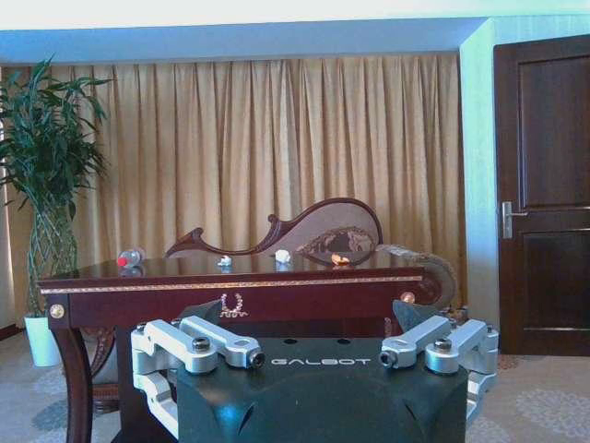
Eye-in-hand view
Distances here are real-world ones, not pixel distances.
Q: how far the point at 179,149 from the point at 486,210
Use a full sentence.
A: A string stretched from the point at 179,149 to the point at 486,210 would measure 8.3 ft.
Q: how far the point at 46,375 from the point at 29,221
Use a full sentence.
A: A string stretched from the point at 46,375 to the point at 29,221 would measure 4.9 ft.
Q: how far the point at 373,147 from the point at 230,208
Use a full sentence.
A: A string stretched from the point at 373,147 to the point at 230,208 would measure 4.6 ft.
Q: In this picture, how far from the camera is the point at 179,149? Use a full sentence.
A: The distance between the lens and the point at 179,149 is 10.5 ft.
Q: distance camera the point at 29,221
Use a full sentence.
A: Relative to the camera, the point at 29,221 sits at a depth of 10.4 ft.
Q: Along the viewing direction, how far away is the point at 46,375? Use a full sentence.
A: The picture puts the point at 46,375 at a depth of 7.6 ft.
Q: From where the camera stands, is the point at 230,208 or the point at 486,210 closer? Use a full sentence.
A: For the point at 230,208 versus the point at 486,210, closer to the camera is the point at 486,210.
